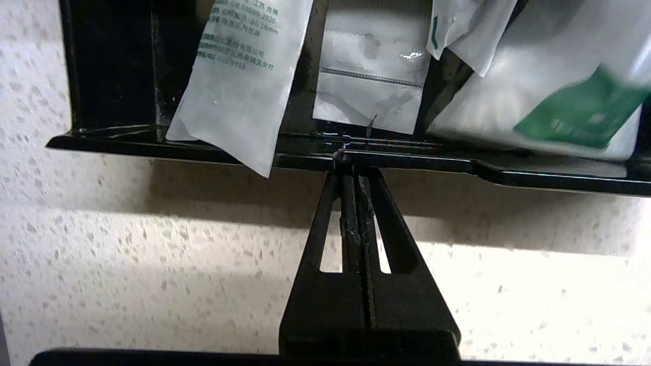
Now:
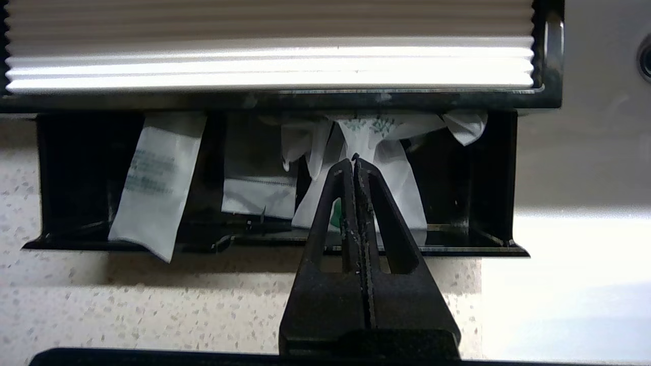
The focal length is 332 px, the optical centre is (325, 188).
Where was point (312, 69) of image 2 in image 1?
out of view
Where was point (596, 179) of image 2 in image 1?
out of view
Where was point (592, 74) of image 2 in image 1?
out of view
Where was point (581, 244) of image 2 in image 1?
out of view
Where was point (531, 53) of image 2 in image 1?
out of view
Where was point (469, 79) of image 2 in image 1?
out of view
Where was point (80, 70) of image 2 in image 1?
out of view
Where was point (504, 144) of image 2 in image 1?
out of view
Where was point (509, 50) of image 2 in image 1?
out of view
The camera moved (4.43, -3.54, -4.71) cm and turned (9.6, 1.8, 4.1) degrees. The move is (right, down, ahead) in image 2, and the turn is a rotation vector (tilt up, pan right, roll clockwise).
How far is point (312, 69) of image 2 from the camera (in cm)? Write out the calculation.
Match in image 1: out of view, so can't triangulate
Depth ~ 12.5 cm
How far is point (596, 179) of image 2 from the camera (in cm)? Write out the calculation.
Match in image 1: out of view, so can't triangulate
Depth ~ 31.6 cm
